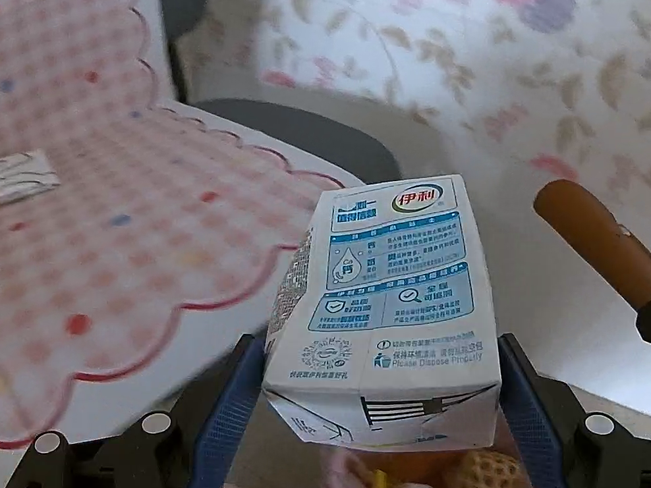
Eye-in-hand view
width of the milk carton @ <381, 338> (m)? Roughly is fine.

0.07

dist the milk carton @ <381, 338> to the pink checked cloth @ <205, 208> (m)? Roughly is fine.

0.22

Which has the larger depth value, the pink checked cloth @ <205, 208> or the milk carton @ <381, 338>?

pink checked cloth

